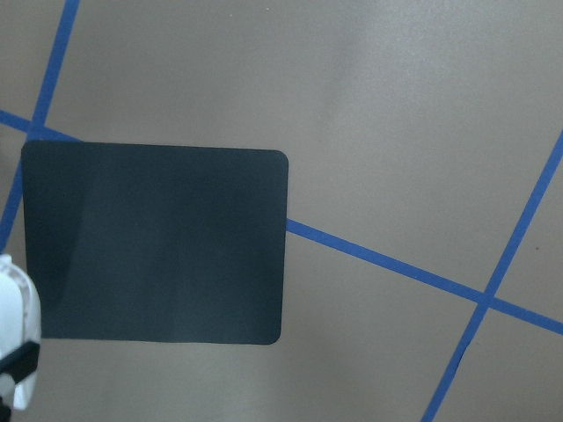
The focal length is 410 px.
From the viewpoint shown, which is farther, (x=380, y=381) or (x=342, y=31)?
(x=380, y=381)

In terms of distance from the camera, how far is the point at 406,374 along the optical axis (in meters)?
0.356

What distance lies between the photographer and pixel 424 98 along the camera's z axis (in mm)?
321

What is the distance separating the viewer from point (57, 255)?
330 mm

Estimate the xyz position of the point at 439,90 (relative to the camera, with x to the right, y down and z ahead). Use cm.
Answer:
(12.4, -9.4, 32.0)

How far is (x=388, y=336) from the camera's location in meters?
0.350

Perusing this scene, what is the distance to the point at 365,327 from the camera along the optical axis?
349mm

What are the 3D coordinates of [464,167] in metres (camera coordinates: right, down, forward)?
(0.149, -0.034, 0.330)

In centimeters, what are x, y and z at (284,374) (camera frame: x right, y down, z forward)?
(0.3, 14.4, 35.3)

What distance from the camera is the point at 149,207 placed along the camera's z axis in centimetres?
32.7

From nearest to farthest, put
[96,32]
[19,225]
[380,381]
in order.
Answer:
[96,32] < [19,225] < [380,381]

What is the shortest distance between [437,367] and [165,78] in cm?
33.2

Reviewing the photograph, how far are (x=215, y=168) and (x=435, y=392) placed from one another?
275mm

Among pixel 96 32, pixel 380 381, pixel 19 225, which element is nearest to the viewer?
pixel 96 32

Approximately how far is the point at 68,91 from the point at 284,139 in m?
0.170

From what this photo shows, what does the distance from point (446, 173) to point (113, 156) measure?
0.875ft

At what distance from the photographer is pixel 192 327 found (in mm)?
343

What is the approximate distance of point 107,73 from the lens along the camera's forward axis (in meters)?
0.310

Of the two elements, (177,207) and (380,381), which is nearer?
(177,207)

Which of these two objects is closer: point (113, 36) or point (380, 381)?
point (113, 36)

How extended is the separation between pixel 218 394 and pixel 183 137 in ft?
0.727

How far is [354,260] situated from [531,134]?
0.176 m

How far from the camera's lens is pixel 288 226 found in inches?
13.11
